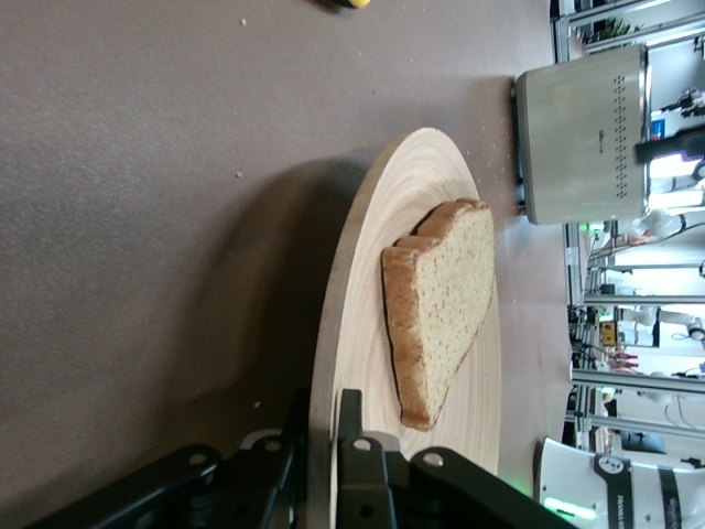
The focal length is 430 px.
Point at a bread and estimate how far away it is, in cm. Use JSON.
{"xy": [441, 303], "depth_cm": 24.1}
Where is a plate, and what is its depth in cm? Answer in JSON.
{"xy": [364, 287], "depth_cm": 19.6}
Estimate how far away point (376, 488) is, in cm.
9.3
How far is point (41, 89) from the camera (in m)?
0.116
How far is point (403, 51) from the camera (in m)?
0.324
